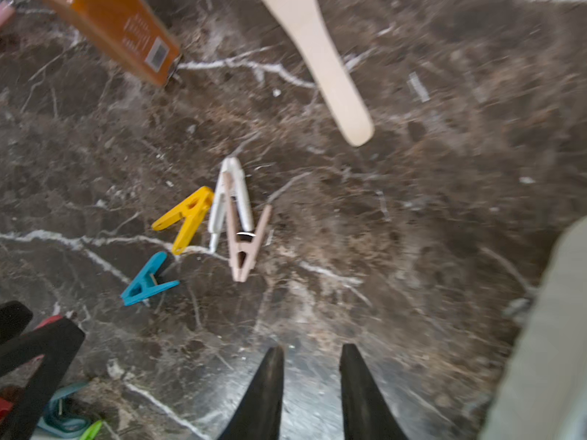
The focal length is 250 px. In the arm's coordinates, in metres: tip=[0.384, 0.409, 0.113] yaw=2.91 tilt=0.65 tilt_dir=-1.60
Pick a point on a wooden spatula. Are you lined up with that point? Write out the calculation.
Wooden spatula: at (325, 76)
Spot straight below the gripper: (331, 313)
Offset right in the image ≈ -0.002 m
Offset up in the image ≈ 0.181 m
Image right, in the arm's axes = (cos(yaw), sin(yaw)) = (cos(2.91), sin(2.91)) = (-0.973, 0.230)
Image up, in the arm's axes = (-sin(yaw), cos(yaw)) = (-0.230, -0.973)
Move = offset right · image right + offset up · image up = -0.002 · (-0.973, 0.230) + 0.181 · (-0.230, -0.973) = (-0.040, -0.177) m
Goal = tip + move = (0.384, 0.409) + (-0.040, -0.177) = (0.344, 0.232) m
Length of the move = √((-0.040)² + (-0.177)²) = 0.181 m
Lined up (within 0.02 m)? 0.181 ≥ 0.02, so no
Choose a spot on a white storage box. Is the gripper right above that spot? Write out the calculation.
White storage box: at (570, 304)
Spot straight below the gripper: (331, 313)
Offset right in the image ≈ 0.133 m
Offset up in the image ≈ 0.015 m
Image right, in the arm's axes = (cos(yaw), sin(yaw)) = (cos(2.91), sin(2.91)) = (-0.973, 0.230)
Image up, in the arm's axes = (-sin(yaw), cos(yaw)) = (-0.230, -0.973)
Move = offset right · image right + offset up · image up = 0.133 · (-0.973, 0.230) + 0.015 · (-0.230, -0.973) = (-0.133, 0.016) m
Goal = tip + move = (0.384, 0.409) + (-0.133, 0.016) = (0.251, 0.425) m
Length of the move = √((-0.133)² + 0.016²) = 0.134 m
Lined up (within 0.02 m)? 0.134 ≥ 0.02, so no
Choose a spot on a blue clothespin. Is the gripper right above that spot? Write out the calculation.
Blue clothespin: at (147, 282)
Spot straight below the gripper: (331, 313)
Offset right in the image ≈ -0.150 m
Offset up in the image ≈ 0.020 m
Image right, in the arm's axes = (cos(yaw), sin(yaw)) = (cos(2.91), sin(2.91)) = (-0.973, 0.230)
Image up, in the arm's axes = (-sin(yaw), cos(yaw)) = (-0.230, -0.973)
Move = offset right · image right + offset up · image up = -0.150 · (-0.973, 0.230) + 0.020 · (-0.230, -0.973) = (0.141, -0.054) m
Goal = tip + move = (0.384, 0.409) + (0.141, -0.054) = (0.525, 0.355) m
Length of the move = √(0.141² + (-0.054)²) = 0.151 m
Lined up (within 0.02 m)? 0.151 ≥ 0.02, so no
